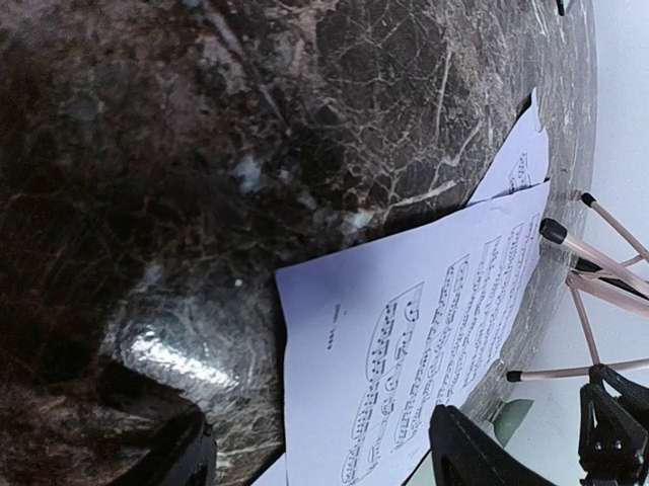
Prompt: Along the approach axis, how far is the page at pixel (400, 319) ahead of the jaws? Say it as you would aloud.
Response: two inches

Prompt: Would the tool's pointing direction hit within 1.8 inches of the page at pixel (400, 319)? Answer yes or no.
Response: yes

